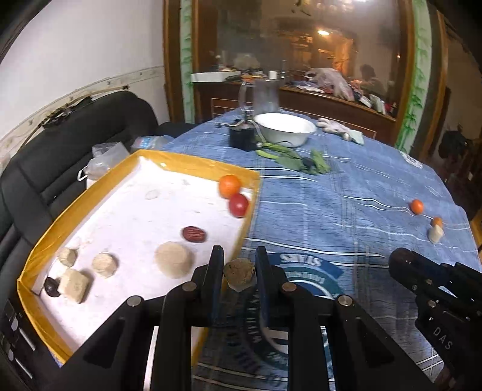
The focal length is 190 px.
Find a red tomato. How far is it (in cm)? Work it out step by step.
Pixel: (239, 204)
Edge pixels: (234, 216), (241, 193)
Span in pixels = √((241 − 234)² + (216 − 193)²) = 24 px
Real span ≈ 3.1 cm
Distance from the camera = focal length × real span / span in pixels = 190 × 3.1 / 24 = 24.5 cm
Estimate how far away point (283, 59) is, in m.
0.83
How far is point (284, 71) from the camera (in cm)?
82.8
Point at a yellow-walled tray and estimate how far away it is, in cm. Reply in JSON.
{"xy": [181, 159], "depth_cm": 28.2}
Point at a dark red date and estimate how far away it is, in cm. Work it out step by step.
Pixel: (194, 234)
Edge pixels: (181, 234), (207, 234)
Span in pixels = 207 − 181 = 26 px
Real span ≈ 3.0 cm
Distance from the camera = focal length × real span / span in pixels = 190 × 3.0 / 26 = 21.9 cm
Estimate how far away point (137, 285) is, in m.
0.16
